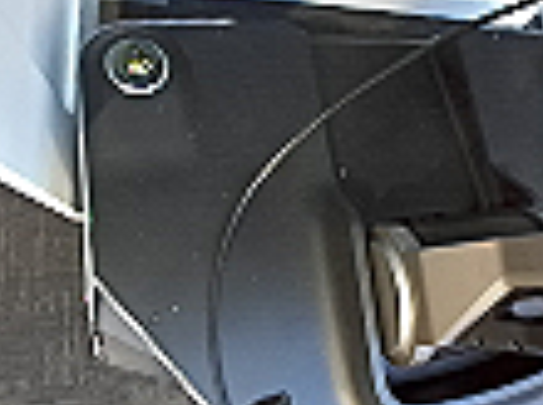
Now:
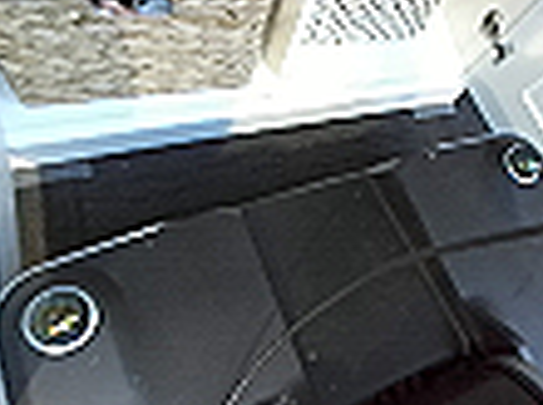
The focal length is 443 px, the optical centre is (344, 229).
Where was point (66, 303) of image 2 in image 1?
[145, 52]
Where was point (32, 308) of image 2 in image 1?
[115, 48]
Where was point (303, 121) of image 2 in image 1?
[372, 6]
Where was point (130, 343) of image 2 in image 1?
[191, 105]
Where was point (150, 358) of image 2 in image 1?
[206, 122]
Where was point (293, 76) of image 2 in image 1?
out of view
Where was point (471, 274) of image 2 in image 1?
[505, 143]
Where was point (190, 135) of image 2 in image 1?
out of view
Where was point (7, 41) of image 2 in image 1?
out of view
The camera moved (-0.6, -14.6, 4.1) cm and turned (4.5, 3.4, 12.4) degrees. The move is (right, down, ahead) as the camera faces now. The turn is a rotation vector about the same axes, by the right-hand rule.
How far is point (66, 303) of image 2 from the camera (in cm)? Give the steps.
Same point in image 1: (145, 52)
Lens distortion: small
With the camera's turn undone = (145, 52) rotated by (-4.5, -3.4, -12.4) degrees = (88, 136)
Shift in y = 136 - 303 = -167 px
Pixels from centre = 136 - 229 = -93 px
Depth = (focal length * move down - pixels from centre * move ahead) / shift = (443 * (-14.6) - (-93) * 4.1) / (-167) = (-6467.8 - (-381.3)) / (-167) = -6086.5 / (-167) = 36.4 cm
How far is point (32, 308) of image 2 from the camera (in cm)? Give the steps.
Same point in image 1: (115, 48)
Lens distortion: small
With the camera's turn undone = (115, 48) rotated by (-4.5, -3.4, -12.4) degrees = (56, 138)
Shift in y = 138 - 308 = -170 px
Pixels from centre = 138 - 229 = -91 px
Depth = (focal length * move down - pixels from centre * move ahead) / shift = (443 * (-14.6) - (-91) * 4.1) / (-170) = (-6467.8 - (-373.1)) / (-170) = -6094.7 / (-170) = 35.9 cm
